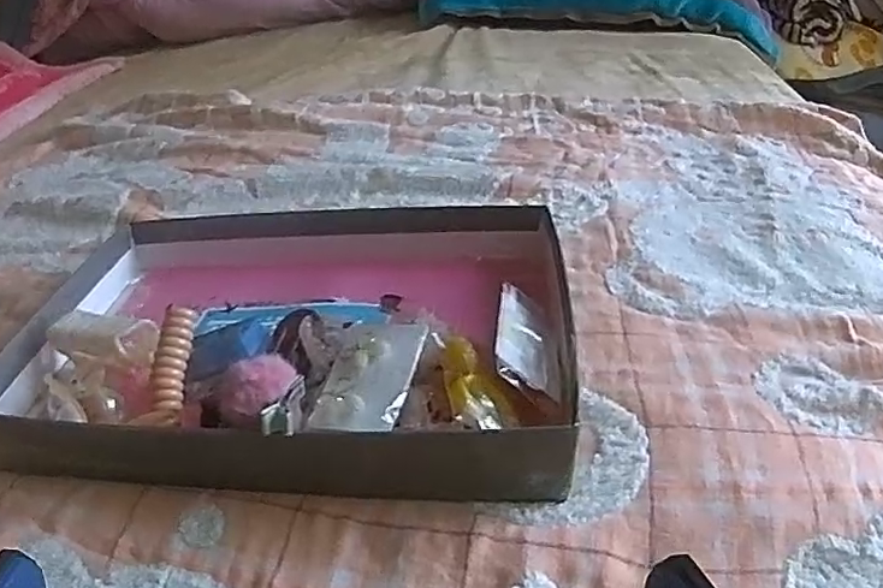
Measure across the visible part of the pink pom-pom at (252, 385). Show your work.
Actual size: about 3.8 cm
Opposite edges: (222, 423), (277, 355)
Apparent size = sqrt((277 - 222)^2 + (423 - 355)^2) = 87 px
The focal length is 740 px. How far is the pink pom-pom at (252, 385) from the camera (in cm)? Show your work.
Depth = focal length * actual size / apparent size = 740 * 3.8 / 87 = 32.3 cm
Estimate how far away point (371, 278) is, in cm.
47.8
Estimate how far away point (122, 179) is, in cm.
69.7
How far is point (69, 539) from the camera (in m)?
0.316
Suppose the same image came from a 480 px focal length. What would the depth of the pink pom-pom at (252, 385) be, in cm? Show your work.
Depth = focal length * actual size / apparent size = 480 * 3.8 / 87 = 21.0 cm
